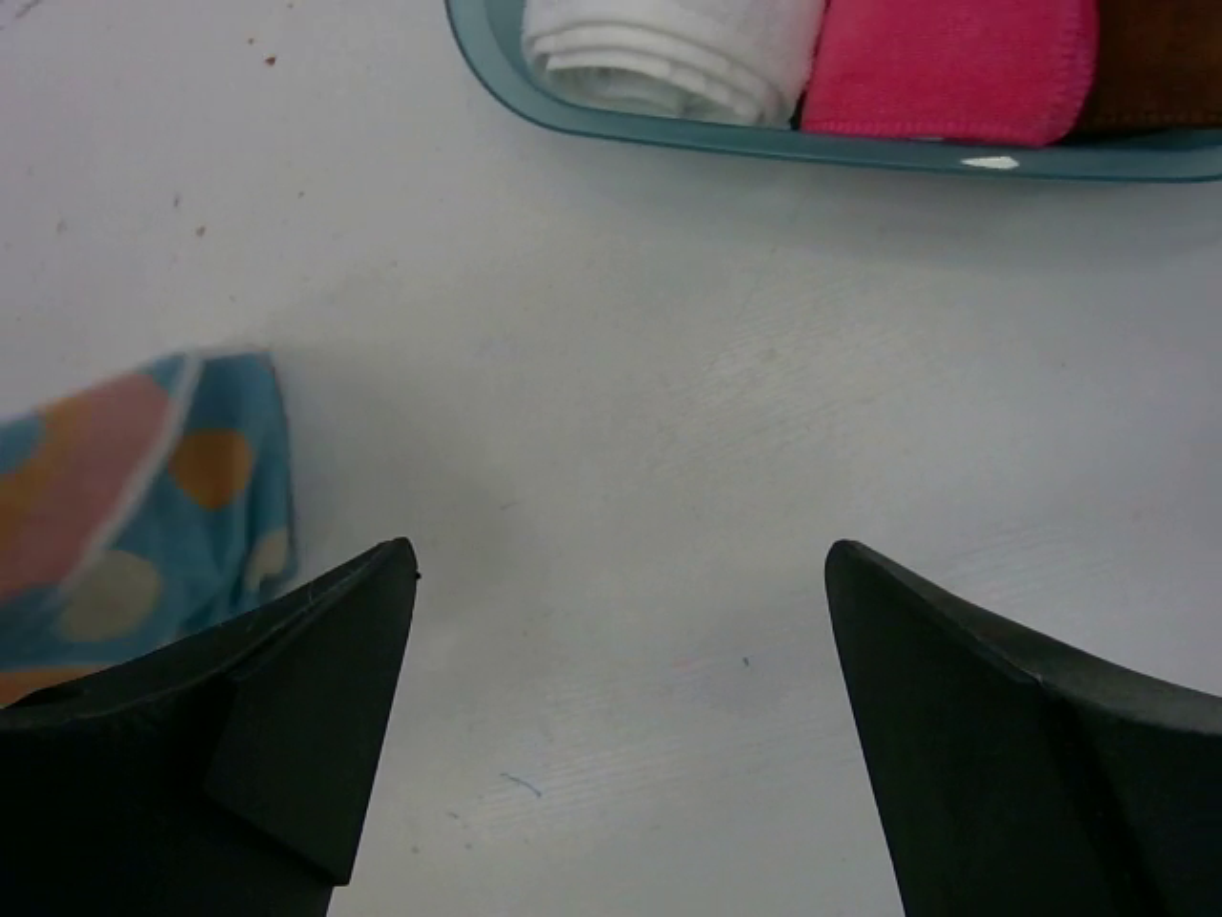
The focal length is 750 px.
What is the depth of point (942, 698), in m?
0.096
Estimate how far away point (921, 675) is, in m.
0.103
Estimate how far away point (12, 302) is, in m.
0.480
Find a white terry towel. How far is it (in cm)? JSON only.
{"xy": [728, 62], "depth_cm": 27.3}
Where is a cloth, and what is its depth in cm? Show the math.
Pixel: (974, 71)
Edge pixels: (814, 73), (1093, 73)
Apparent size = 1093 - 814 = 279 px
True size ~ 9.6 cm
Depth = focal length * true size / apparent size = 750 * 9.6 / 279 = 25.8 cm
